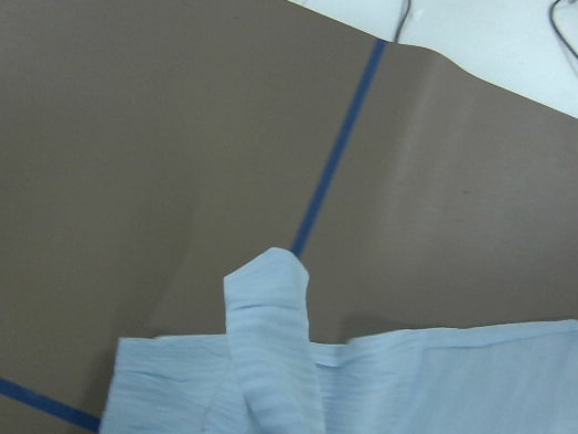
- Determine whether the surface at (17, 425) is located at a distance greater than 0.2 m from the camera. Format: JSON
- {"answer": true}
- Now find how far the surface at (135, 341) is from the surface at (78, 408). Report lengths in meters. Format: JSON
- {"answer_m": 0.059}
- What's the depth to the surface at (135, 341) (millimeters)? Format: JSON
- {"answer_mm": 381}
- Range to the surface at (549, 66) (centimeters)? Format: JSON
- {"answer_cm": 64.2}
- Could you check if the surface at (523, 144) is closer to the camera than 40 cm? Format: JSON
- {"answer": false}
